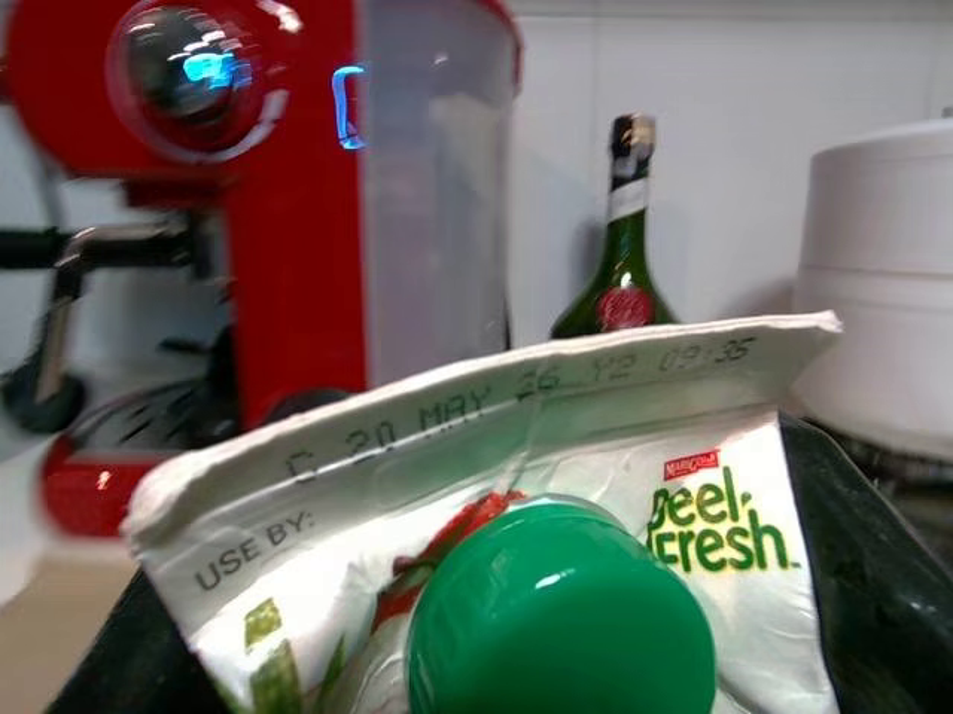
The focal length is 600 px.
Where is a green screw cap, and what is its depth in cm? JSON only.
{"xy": [556, 632], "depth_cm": 5.6}
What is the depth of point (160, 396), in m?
0.438
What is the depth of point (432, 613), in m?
0.058
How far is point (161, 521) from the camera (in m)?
0.054
